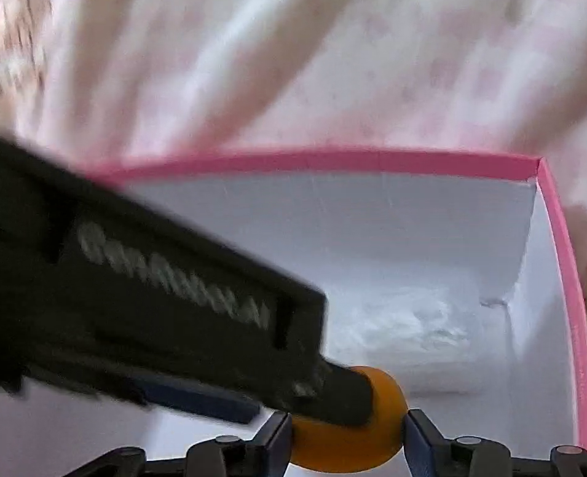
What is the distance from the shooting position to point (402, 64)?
0.23 meters

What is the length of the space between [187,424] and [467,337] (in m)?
0.16

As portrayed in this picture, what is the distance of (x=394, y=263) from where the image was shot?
0.25 metres

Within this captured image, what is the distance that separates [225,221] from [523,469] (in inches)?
8.43

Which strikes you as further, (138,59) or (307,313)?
(138,59)

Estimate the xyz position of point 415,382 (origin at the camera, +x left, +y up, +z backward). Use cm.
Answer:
(-6.2, -7.3, -22.1)

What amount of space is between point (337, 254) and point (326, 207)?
3.4 centimetres

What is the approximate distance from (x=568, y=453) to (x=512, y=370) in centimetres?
14.4

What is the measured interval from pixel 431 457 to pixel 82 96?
303mm

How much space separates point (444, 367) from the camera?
0.21m

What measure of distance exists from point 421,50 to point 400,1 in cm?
2.9

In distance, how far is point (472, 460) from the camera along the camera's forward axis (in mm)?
82

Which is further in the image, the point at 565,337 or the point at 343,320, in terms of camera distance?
the point at 343,320

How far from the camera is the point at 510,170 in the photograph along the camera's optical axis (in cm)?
19.2

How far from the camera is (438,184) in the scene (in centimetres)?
20.9

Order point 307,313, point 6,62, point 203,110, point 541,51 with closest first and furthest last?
point 307,313 → point 541,51 → point 203,110 → point 6,62

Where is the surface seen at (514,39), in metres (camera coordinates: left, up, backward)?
(-0.103, 0.103, -0.193)

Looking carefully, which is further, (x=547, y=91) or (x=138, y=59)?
(x=138, y=59)

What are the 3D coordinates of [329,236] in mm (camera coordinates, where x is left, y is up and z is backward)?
(-20, 1, -253)

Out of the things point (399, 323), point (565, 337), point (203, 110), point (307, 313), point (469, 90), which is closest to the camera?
point (307, 313)

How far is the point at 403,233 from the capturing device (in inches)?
9.31

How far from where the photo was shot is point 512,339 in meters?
0.21

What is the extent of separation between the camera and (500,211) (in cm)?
20.8
